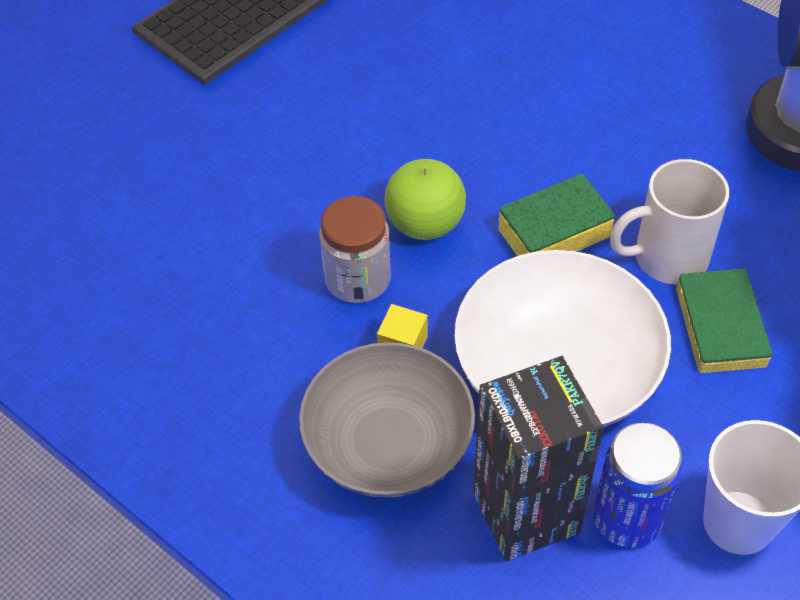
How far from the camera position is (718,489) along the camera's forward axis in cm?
100.3

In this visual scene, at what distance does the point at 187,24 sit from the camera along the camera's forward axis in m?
1.463

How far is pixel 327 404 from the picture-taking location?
1152mm

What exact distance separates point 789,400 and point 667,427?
0.396ft

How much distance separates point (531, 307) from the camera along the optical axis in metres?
1.222

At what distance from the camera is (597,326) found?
1.212 m

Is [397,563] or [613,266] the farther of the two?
[613,266]

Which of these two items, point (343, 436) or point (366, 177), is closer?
point (343, 436)

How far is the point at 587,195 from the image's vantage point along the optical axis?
4.171 ft

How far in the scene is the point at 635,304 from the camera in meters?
1.194

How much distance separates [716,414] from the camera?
1159mm

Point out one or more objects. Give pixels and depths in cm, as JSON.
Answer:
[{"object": "cube", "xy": [403, 327], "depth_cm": 117.9}, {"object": "bowl", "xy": [569, 323], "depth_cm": 121.7}]

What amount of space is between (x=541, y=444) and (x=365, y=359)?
0.275 metres

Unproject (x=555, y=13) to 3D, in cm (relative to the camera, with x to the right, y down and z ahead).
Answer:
(18.6, -34.2, 148.5)

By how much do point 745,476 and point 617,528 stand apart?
129 millimetres

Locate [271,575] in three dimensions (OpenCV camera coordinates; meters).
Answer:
(-0.111, 0.238, 1.076)

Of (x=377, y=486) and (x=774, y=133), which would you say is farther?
(x=774, y=133)

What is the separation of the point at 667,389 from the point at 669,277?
126mm
